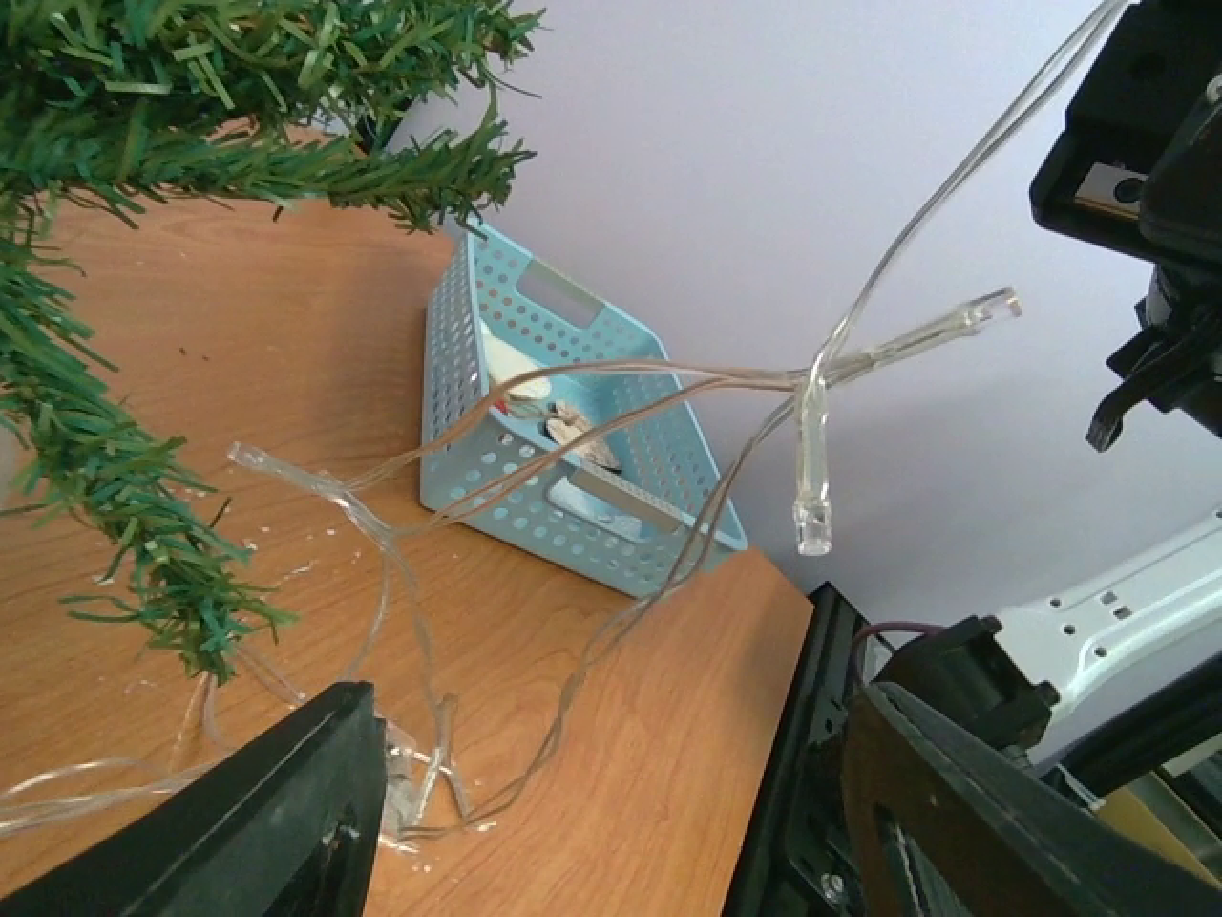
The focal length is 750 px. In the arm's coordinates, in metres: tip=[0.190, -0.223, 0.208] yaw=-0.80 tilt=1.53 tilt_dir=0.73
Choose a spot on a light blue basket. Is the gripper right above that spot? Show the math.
Light blue basket: pixel (600, 524)
Where the gripper would land: below the image
Error right in the image: about 0.101 m
Error up in the image: about 0.318 m
Image right, in the arm's axes = (cos(yaw), sin(yaw)) = (cos(-0.80), sin(-0.80)) = (0.697, -0.717)
Image up, in the arm's axes = (-sin(yaw), cos(yaw)) = (0.717, 0.697)
Move = error right * image right + error up * image up = 0.101 * (0.697, -0.717) + 0.318 * (0.717, 0.697) = (0.298, 0.149) m
New position = tip + move = (0.190, -0.223) + (0.298, 0.149) = (0.488, -0.074) m
Distance to move = sqrt(0.298^2 + 0.149^2) = 0.333 m
Lined up (within 0.02 m)? 0.333 >= 0.02, so no
